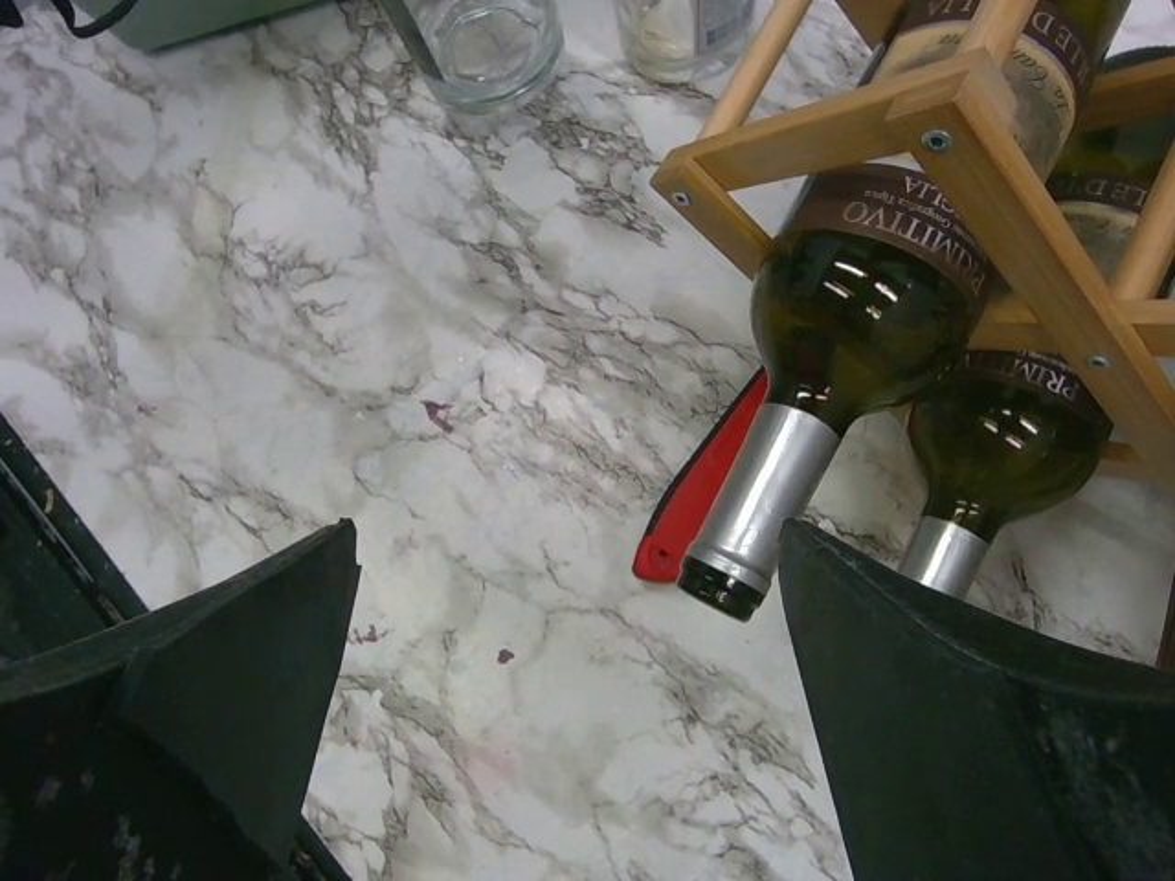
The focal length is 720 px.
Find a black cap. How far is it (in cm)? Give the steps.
Position in the image: (727, 595)
Edges: (681, 571), (757, 609)
Size in pixels = √((757 - 681)² + (609 - 571)²) = 85 px
True size ≈ 2.6 cm
Depth = focal length · true size / size in pixels = 720 · 2.6 / 85 = 22.0 cm
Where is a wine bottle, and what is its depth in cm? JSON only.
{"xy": [867, 301], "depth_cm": 22.2}
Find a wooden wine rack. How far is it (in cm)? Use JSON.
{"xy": [944, 111], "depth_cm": 16.9}
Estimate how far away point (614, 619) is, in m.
0.389
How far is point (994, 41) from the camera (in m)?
0.176
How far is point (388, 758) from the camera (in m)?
0.391
